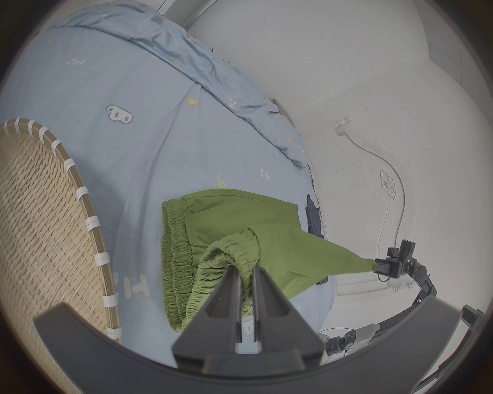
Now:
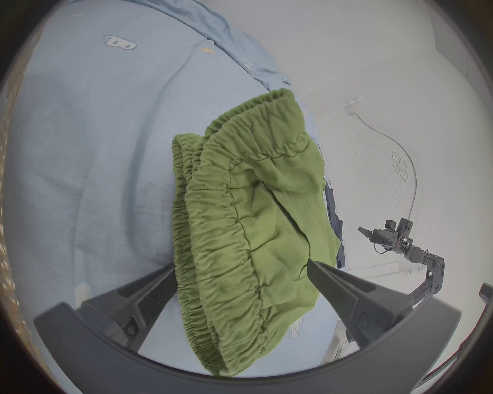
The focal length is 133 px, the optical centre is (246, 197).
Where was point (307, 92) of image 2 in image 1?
[301, 113]
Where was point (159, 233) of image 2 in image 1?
[154, 251]
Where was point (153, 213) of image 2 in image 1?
[151, 241]
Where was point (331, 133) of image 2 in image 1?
[321, 154]
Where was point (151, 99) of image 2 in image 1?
[147, 170]
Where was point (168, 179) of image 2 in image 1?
[159, 223]
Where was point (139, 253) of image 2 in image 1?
[144, 260]
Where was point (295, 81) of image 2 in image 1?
[287, 102]
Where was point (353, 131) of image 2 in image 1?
[341, 151]
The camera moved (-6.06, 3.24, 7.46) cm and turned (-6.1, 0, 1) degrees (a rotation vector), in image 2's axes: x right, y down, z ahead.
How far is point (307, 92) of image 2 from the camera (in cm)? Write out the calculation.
Same point in image 1: (301, 113)
Lens distortion: too large to triangulate
Depth ≈ 124.4 cm
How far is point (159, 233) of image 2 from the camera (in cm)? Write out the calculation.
Same point in image 1: (154, 251)
Lens distortion: too large to triangulate
Depth ≈ 7.1 cm
